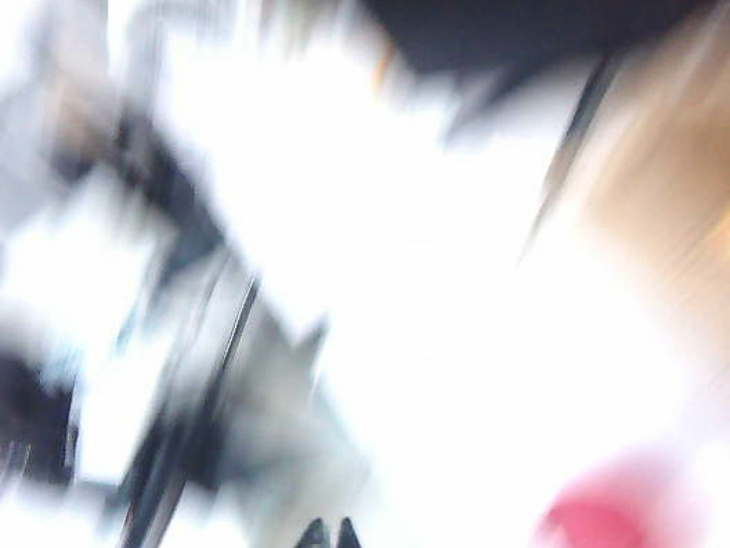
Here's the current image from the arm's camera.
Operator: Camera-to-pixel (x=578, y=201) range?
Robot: 55.9 cm
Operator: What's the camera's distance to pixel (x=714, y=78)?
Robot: 38.7 cm
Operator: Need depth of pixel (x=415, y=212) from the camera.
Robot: 67.7 cm
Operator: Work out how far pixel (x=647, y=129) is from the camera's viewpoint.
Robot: 41.2 cm
